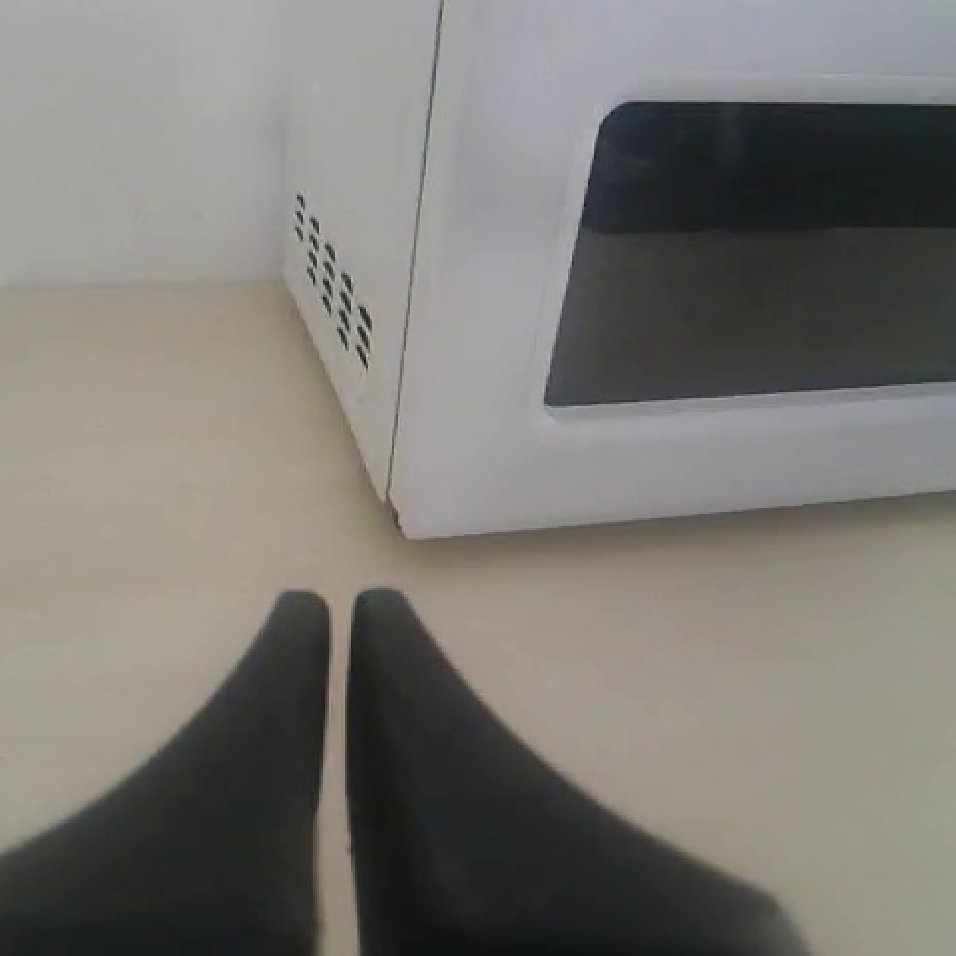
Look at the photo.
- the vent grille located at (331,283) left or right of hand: left
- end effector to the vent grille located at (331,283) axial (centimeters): 41.4
